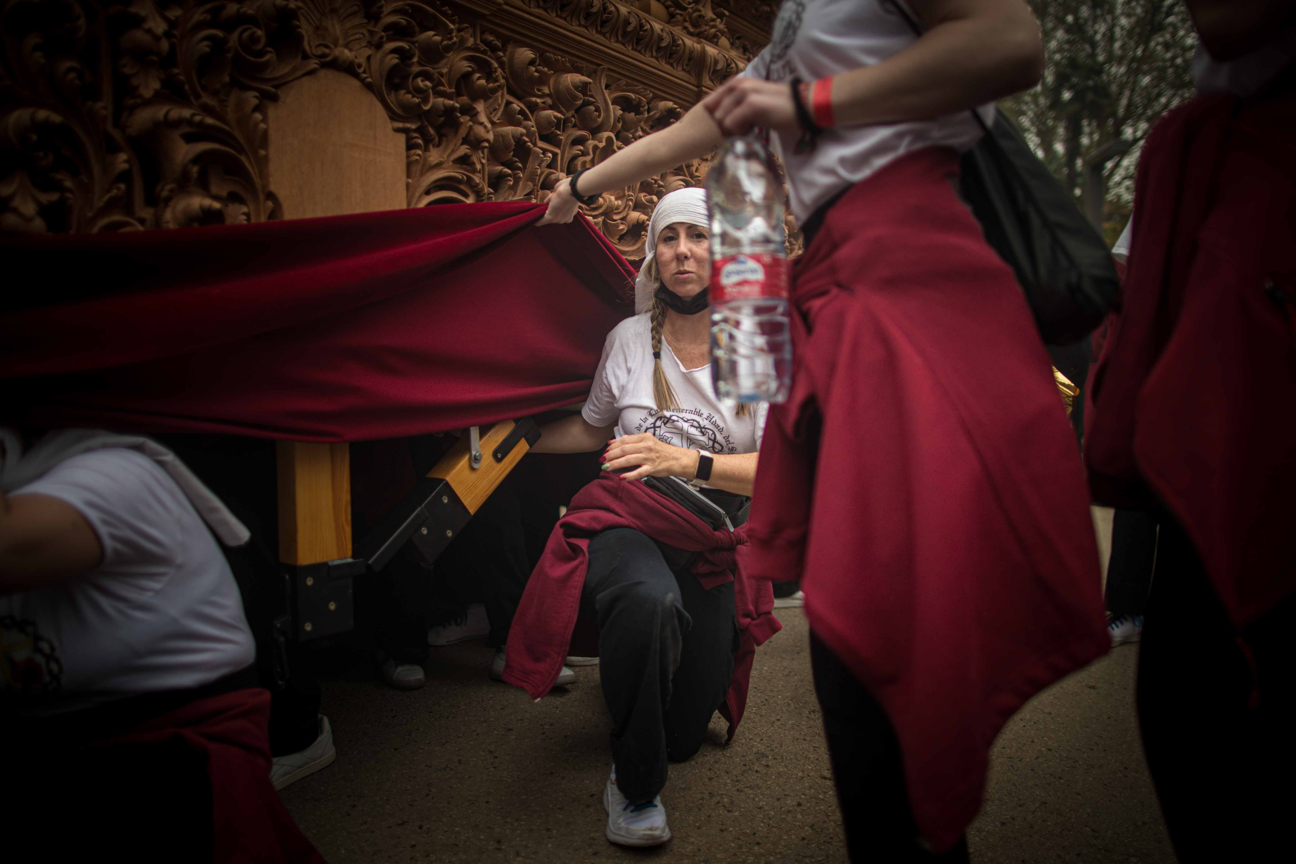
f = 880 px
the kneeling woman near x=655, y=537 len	1.20 meters
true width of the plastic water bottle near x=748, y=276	0.08 meters
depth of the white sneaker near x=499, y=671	1.97 meters
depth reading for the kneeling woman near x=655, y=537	1.61 meters
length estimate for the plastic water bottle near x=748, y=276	0.28 meters
